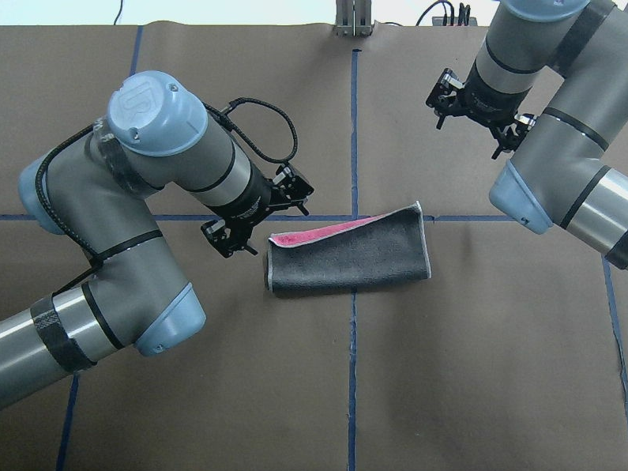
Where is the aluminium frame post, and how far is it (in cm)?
(353, 17), 99.2 cm
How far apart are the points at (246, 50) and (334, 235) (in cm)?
42.0
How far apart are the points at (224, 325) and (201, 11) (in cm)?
75.5
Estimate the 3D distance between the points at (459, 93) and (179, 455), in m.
0.616
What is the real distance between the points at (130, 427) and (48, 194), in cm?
38.6
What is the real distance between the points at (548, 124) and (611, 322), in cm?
40.8
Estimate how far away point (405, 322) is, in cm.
83.7
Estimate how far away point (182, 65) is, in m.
1.001
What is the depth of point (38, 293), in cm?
85.0
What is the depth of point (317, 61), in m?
1.014
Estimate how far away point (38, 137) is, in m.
0.943
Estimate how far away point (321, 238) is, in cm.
86.6
